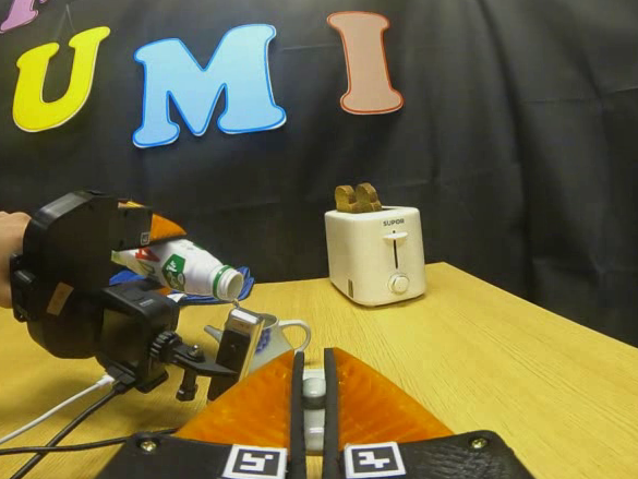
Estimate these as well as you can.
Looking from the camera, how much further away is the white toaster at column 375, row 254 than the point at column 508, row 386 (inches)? About 10.4 inches
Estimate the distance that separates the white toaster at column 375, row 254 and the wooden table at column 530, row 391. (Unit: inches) About 12.6 inches
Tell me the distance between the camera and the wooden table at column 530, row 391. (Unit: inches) About 9.0 inches
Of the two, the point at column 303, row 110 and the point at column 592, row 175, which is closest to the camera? The point at column 592, row 175
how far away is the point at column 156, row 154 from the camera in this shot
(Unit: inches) About 27.2 inches
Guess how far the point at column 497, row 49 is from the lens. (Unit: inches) About 23.8 inches
